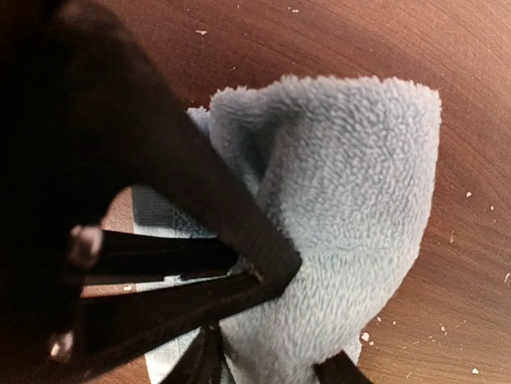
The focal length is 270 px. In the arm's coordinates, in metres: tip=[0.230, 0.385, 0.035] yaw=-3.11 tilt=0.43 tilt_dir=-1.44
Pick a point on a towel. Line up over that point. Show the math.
Towel: pixel (334, 155)
Where the gripper would land: (263, 335)
Offset right in the image ≈ 0.022 m
Offset up in the image ≈ 0.064 m
Image right, in the arm's axes = (cos(yaw), sin(yaw)) = (cos(-3.11), sin(-3.11)) = (-1.000, -0.032)
Image up, in the arm's axes = (-sin(yaw), cos(yaw)) = (0.032, -1.000)
Move = offset right · image right + offset up · image up = 0.022 · (-1.000, -0.032) + 0.064 · (0.032, -1.000) = (-0.020, -0.065) m
Goal = tip + move = (0.230, 0.385) + (-0.020, -0.065) = (0.210, 0.320) m
Distance to move = √((-0.020)² + (-0.065)²) = 0.068 m
Already lined up (within 0.02 m)? 0.068 ≥ 0.02, so no
